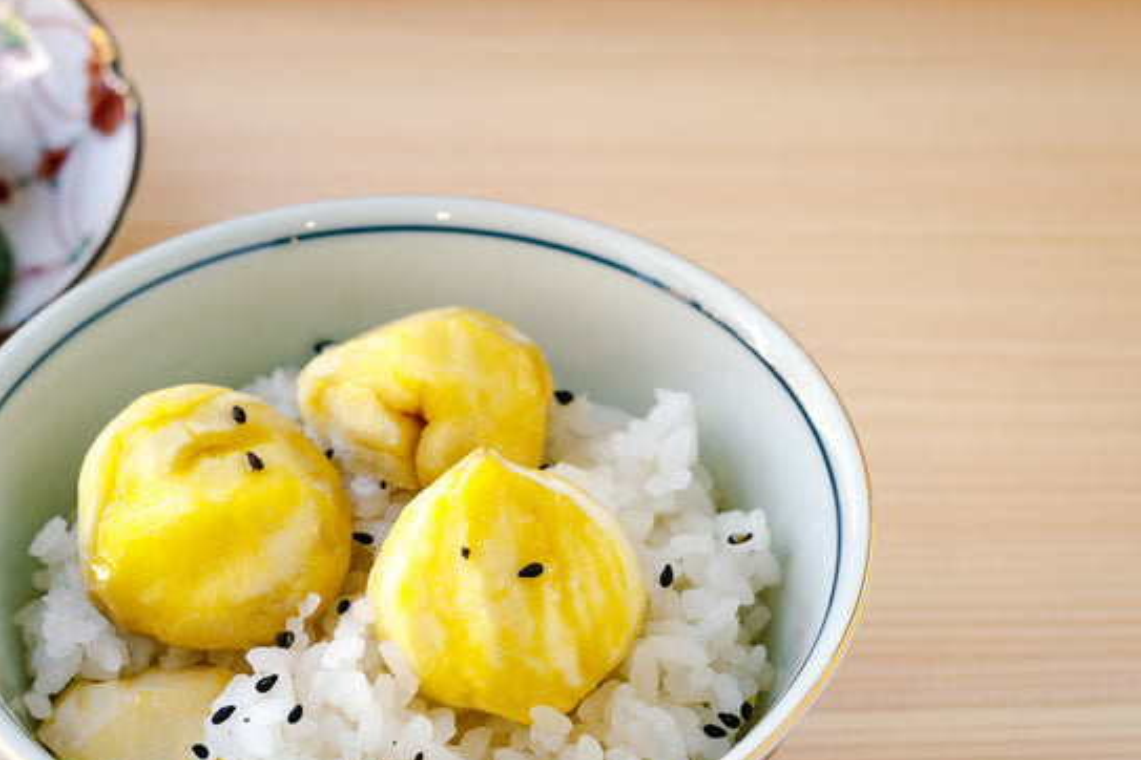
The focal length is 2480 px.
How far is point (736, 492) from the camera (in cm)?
31.4
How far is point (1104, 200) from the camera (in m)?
0.396
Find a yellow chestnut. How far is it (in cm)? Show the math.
Position in the image: (507, 588)
Endpoints: (385, 540), (633, 639)
Size in the image = sqrt((633 - 385)**2 + (639 - 540)**2) = 267 px
True size ~ 3.0 cm
Distance = focal length * true size / size in the image = 2480 * 3.0 / 267 = 27.9 cm
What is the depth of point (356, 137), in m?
0.412
